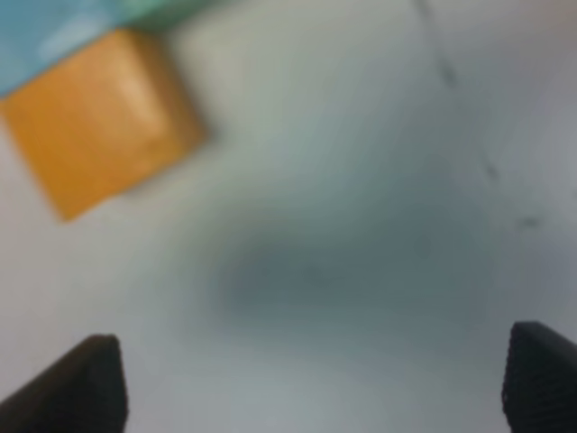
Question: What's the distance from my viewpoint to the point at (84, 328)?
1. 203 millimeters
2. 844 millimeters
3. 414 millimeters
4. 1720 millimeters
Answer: 1. 203 millimeters

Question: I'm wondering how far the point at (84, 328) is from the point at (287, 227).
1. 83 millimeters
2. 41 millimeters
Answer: 1. 83 millimeters

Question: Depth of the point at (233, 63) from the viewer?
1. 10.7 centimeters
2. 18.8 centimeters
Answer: 2. 18.8 centimeters

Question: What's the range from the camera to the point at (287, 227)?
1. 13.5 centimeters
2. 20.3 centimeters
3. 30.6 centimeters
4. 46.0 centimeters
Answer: 2. 20.3 centimeters

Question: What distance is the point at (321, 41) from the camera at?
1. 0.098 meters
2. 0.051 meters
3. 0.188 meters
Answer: 3. 0.188 meters

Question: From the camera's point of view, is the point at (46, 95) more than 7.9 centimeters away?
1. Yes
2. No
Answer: 1. Yes

